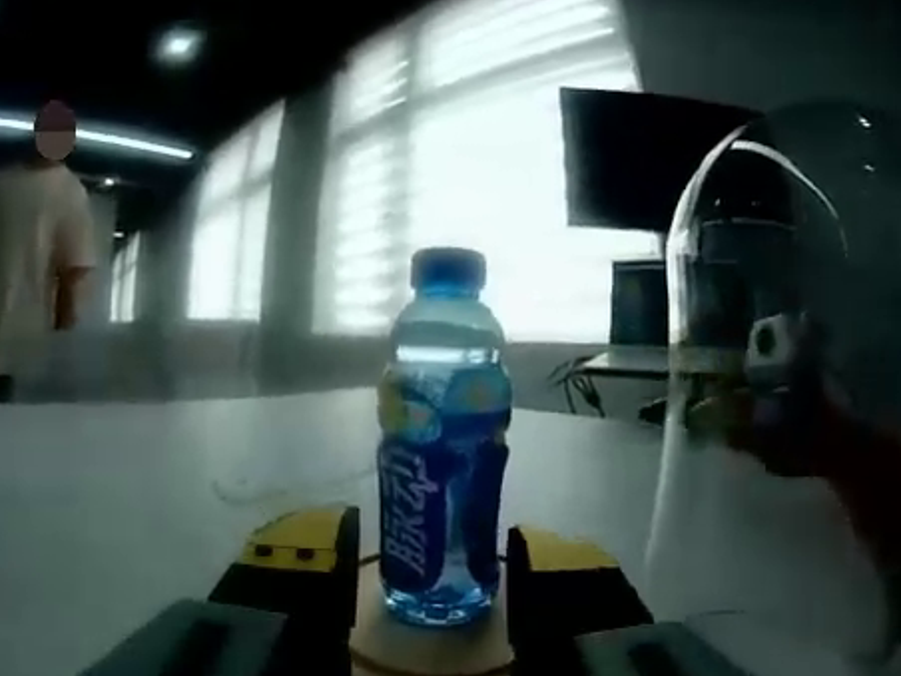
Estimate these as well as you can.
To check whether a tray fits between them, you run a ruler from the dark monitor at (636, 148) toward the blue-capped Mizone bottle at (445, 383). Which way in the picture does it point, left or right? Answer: left
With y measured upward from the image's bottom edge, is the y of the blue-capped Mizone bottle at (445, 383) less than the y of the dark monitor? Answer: yes
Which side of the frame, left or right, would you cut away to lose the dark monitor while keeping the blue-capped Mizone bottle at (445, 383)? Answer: right
